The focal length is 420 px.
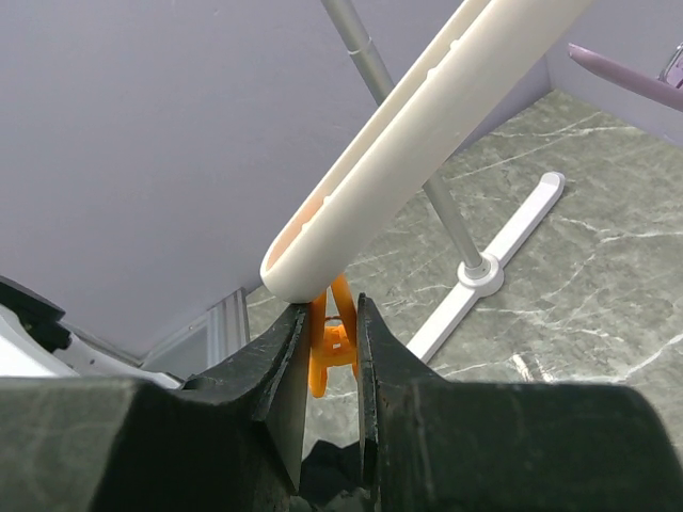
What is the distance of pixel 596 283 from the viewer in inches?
19.71

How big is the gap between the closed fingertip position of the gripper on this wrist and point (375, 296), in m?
0.526

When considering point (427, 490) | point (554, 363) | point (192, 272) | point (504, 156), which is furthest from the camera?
point (192, 272)

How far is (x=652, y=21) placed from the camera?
0.491 metres

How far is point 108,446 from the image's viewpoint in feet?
0.101

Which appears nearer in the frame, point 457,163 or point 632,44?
point 632,44

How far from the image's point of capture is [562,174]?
24.52 inches

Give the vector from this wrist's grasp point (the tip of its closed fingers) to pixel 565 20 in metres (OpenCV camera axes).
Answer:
(0.057, -0.074, -0.050)

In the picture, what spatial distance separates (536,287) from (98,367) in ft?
1.683

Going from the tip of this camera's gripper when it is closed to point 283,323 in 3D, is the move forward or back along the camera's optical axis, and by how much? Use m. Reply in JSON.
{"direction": "back", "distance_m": 0.036}

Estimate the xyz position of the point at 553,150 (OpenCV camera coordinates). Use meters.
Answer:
(0.324, -0.164, 0.661)

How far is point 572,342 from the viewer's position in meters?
0.474

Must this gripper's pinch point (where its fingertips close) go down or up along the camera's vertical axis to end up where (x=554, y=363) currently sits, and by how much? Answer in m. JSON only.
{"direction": "down", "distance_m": 0.105}

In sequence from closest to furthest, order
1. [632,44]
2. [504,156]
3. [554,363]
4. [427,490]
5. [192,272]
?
1. [427,490]
2. [554,363]
3. [632,44]
4. [504,156]
5. [192,272]

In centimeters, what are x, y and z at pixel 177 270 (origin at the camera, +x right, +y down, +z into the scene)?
(-32.7, 3.1, 79.7)

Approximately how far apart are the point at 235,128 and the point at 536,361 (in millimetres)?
544

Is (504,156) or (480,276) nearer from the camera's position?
(480,276)

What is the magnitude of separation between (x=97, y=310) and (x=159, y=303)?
0.112 meters

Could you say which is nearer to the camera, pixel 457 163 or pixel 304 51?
pixel 304 51

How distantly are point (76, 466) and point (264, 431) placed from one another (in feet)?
0.119

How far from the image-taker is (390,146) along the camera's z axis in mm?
109

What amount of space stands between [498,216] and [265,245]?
431mm

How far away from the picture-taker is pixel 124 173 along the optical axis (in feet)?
2.164

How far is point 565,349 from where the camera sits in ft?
1.554

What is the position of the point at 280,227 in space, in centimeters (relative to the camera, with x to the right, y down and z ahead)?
(-13.2, -5.0, 79.9)

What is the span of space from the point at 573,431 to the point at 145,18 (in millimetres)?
673

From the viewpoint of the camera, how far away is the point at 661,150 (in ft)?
1.843
